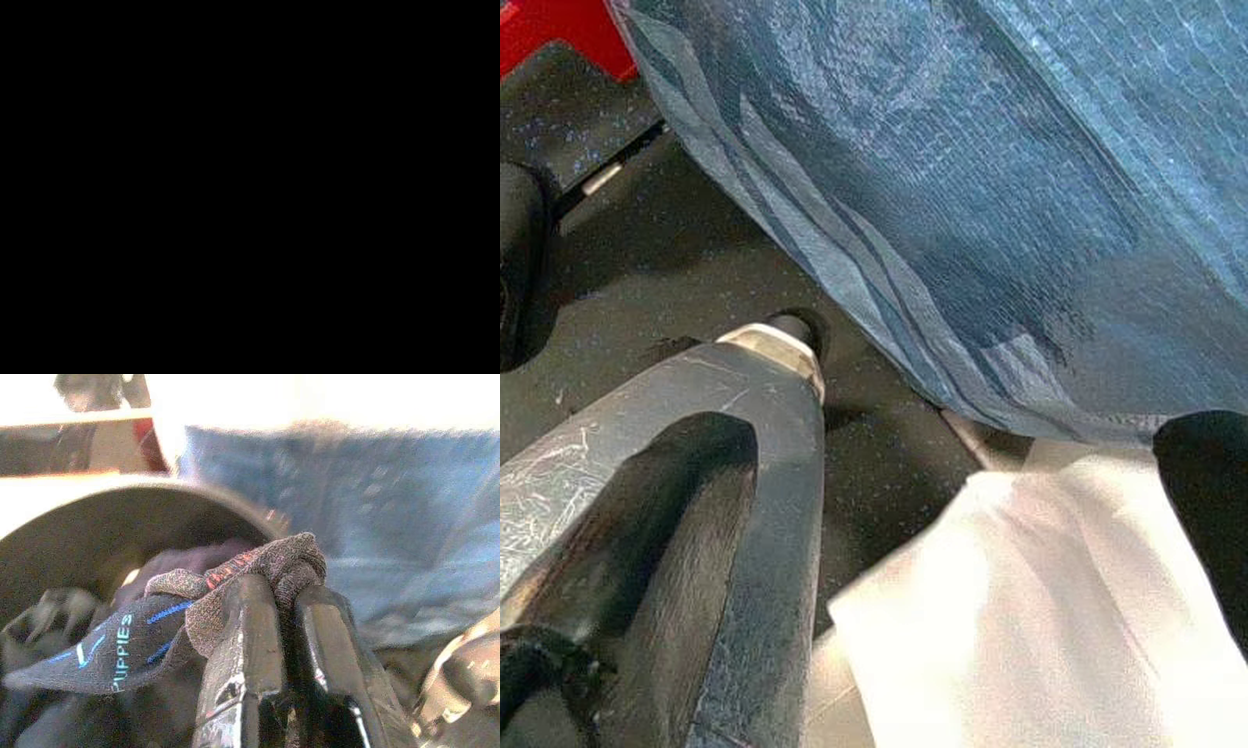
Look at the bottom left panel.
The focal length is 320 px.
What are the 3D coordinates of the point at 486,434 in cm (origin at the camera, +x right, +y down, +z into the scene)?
(20.6, -11.2, 27.9)

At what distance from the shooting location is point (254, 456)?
1.044 ft

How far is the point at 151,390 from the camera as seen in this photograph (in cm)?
26.8

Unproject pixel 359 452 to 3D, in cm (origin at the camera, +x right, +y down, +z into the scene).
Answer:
(10.0, -10.3, 29.9)

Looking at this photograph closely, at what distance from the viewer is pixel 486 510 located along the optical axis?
0.376m

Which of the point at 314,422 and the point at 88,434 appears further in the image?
the point at 88,434

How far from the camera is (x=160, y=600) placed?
13.1cm

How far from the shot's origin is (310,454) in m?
0.305

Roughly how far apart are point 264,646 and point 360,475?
1.003ft

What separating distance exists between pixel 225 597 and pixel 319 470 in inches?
10.53

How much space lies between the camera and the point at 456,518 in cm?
38.7

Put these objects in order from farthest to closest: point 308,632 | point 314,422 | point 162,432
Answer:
point 162,432 > point 314,422 > point 308,632

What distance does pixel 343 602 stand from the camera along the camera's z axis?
0.277 ft

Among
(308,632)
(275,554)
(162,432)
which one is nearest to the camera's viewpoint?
(308,632)

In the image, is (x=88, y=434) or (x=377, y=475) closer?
(x=377, y=475)

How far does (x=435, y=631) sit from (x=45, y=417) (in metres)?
0.802

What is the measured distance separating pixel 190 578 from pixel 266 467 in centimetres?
23.3

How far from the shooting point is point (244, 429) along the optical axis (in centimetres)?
28.2

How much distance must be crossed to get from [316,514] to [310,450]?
10.2 cm

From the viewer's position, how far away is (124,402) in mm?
405

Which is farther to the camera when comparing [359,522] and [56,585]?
[359,522]

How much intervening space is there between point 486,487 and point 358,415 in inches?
7.61

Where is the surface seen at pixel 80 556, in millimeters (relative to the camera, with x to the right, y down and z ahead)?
(-162, -4, 299)
